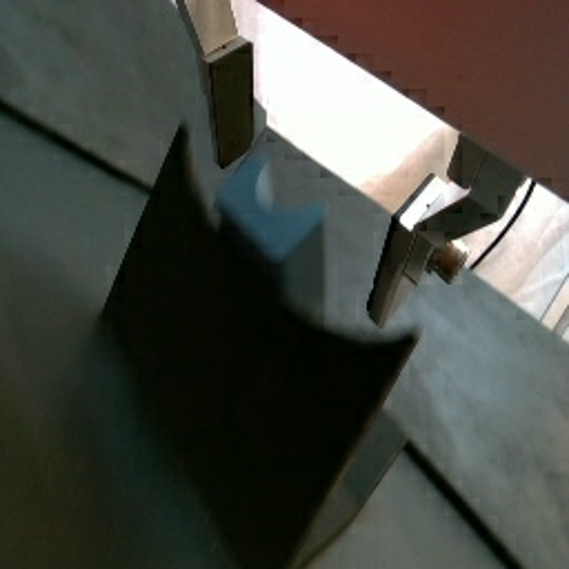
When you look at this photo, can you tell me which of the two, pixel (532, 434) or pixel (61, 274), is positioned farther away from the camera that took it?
pixel (532, 434)
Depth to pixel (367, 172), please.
around 588 millimetres
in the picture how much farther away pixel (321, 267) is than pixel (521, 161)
around 62 millimetres
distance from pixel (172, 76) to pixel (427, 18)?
around 421 millimetres
